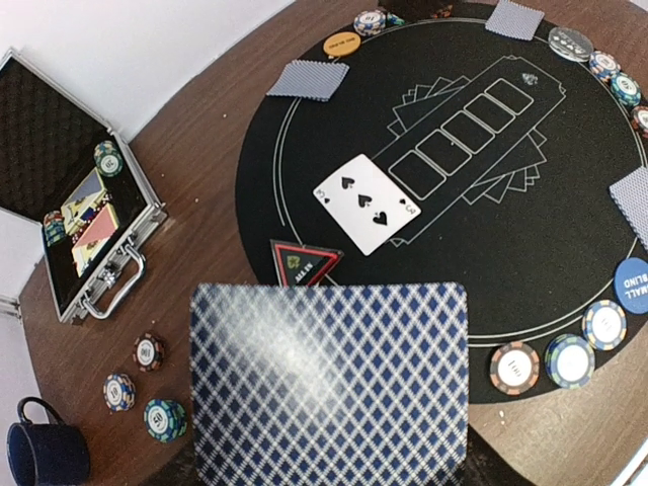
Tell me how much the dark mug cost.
I can't tell the mug's price from a photo.

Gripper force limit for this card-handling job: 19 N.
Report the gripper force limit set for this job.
19 N

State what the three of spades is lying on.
The three of spades is lying on the black poker mat.

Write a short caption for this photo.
A poker table set with cards and chips, beside an open metal case on a wooden surface.

Distance between the surface at (177, 95) and the red triangle marker at (304, 263) please
approx. 36.9 cm

